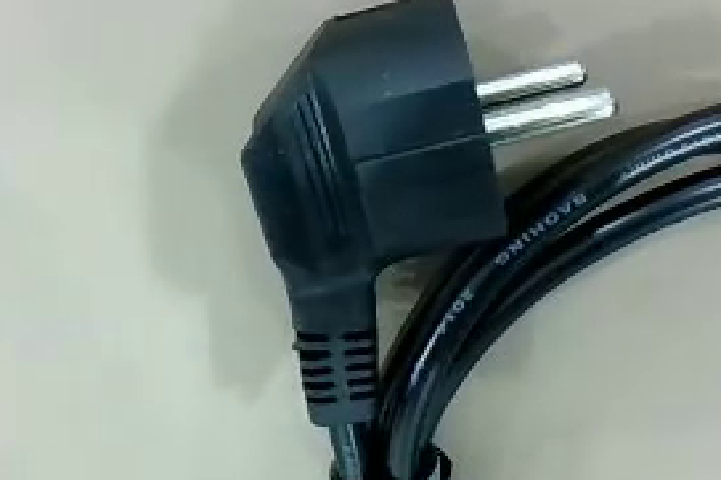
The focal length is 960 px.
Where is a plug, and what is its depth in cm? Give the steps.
Pixel: (369, 168)
Endpoints: (265, 100), (452, 248)
Apparent span = √((452 − 265)² + (248 − 100)²) = 238 px
Real span ≈ 3.3 cm
Distance = focal length × real span ÷ apparent span = 960 × 3.3 ÷ 238 = 13.3 cm
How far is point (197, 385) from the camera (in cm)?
18.0
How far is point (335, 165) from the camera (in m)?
0.126
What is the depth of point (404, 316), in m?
0.168
